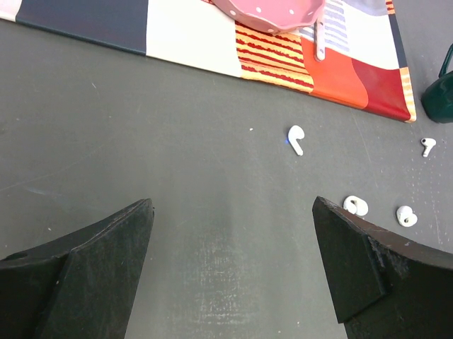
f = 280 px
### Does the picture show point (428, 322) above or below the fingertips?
Below

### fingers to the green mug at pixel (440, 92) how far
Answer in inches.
Roughly 17.4 inches

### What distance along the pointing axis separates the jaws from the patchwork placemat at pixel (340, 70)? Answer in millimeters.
Roughly 250 millimeters

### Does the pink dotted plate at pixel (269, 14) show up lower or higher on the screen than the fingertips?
Higher

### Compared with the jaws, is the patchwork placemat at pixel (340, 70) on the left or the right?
Right

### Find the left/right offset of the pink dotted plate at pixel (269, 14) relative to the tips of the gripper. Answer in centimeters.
4.2 centimeters to the right

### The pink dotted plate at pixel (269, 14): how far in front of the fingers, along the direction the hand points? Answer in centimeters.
Roughly 26.1 centimeters

